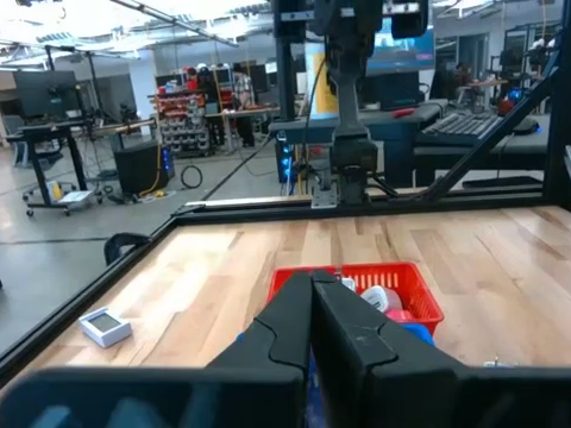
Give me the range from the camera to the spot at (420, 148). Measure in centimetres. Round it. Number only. 102
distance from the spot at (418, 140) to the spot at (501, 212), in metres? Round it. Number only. 0.38
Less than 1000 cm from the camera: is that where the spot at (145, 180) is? yep
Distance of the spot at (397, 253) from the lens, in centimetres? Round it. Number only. 57
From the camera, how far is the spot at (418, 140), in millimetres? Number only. 1016
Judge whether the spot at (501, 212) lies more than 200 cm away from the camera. nope
